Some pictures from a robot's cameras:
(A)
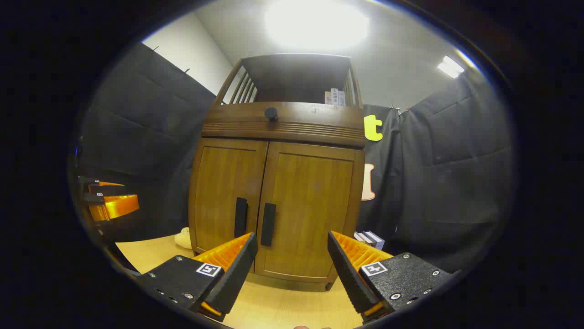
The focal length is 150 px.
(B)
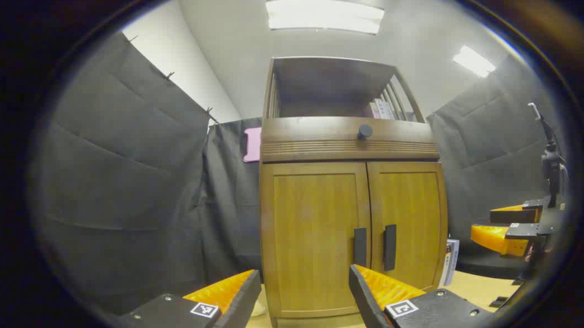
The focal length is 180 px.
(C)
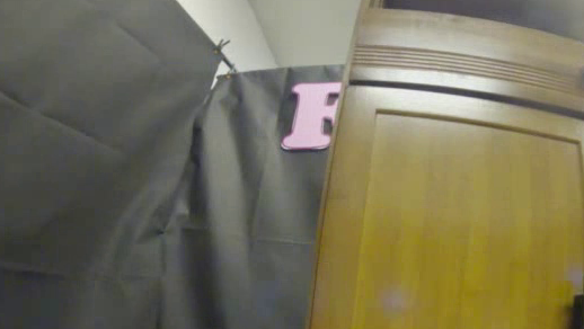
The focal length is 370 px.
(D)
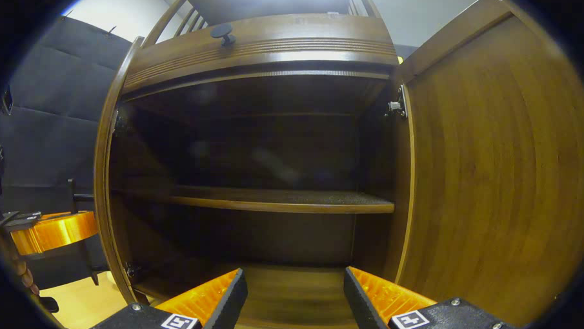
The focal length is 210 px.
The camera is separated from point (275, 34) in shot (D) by 10.3 inches.
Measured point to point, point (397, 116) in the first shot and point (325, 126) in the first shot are 41.1 inches apart.
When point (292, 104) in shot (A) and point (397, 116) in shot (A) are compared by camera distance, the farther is point (397, 116) in shot (A).
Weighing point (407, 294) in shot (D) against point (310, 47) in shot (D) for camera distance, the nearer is point (407, 294) in shot (D).
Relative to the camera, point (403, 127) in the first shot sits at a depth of 33.8 inches.
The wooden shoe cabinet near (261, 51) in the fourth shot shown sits 10.3 inches from the camera.
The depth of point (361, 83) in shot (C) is 5.7 inches.
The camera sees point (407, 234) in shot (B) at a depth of 14.0 inches.
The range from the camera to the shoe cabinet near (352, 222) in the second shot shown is 15.0 inches.
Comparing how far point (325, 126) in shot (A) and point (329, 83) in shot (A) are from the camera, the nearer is point (325, 126) in shot (A).
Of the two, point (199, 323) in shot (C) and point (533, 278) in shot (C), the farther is point (199, 323) in shot (C).
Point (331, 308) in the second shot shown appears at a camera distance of 11.7 inches.
